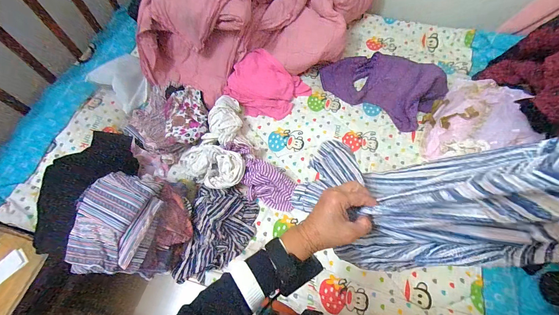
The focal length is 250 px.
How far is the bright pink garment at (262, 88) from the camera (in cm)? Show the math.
Opposite edges: (236, 63), (290, 113)
Physical size ≈ 32.3 cm
Size in the image = √((290 − 236)² + (113 − 63)²) = 74 px
Depth = focal length × physical size ÷ size in the image = 250 × 32.3 ÷ 74 = 109.1 cm
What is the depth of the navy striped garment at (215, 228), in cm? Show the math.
Opposite edges: (230, 187), (200, 281)
Physical size ≈ 33.5 cm
Size in the image = √((230 − 200)² + (281 − 187)²) = 99 px
Depth = focal length × physical size ÷ size in the image = 250 × 33.5 ÷ 99 = 84.6 cm
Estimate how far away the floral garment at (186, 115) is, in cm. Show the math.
Opposite edges: (186, 86), (186, 144)
Physical size ≈ 23.6 cm
Size in the image = 144 − 86 = 58 px
Depth = focal length × physical size ÷ size in the image = 250 × 23.6 ÷ 58 = 101.7 cm
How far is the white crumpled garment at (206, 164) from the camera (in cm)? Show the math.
Opposite edges: (179, 159), (244, 173)
Physical size ≈ 25.1 cm
Size in the image = √((244 − 179)² + (173 − 159)²) = 66 px
Depth = focal length × physical size ÷ size in the image = 250 × 25.1 ÷ 66 = 95.1 cm
